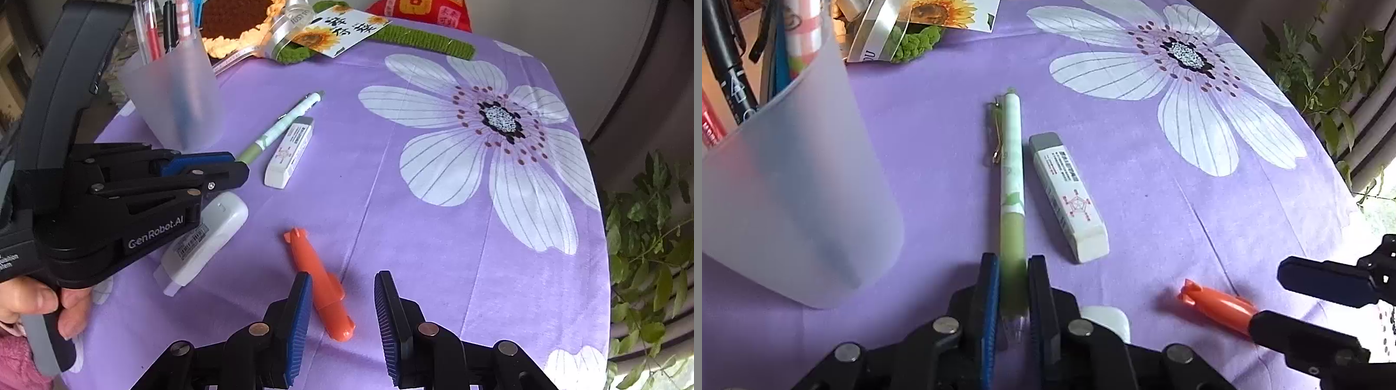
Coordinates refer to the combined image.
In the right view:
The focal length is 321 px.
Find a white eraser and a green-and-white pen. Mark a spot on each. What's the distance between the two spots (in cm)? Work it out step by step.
White eraser: pixel (1068, 203), depth ~ 13.6 cm
Green-and-white pen: pixel (1013, 177), depth ~ 14.5 cm
Difference in the image plane ~ 2.6 cm
Depth difference = 14.5 - 13.6 = 0.9 cm
Total distance = sqrt(difference in the image plane**2 + depth difference**2) = sqrt(2.6**2 + 0.9**2) = 2.8 cm
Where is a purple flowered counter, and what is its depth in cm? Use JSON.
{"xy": [1120, 167], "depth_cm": 16.2}
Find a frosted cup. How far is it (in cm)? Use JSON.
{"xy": [771, 203], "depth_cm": 5.6}
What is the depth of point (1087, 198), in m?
0.138
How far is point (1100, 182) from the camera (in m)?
0.156
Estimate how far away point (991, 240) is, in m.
0.135
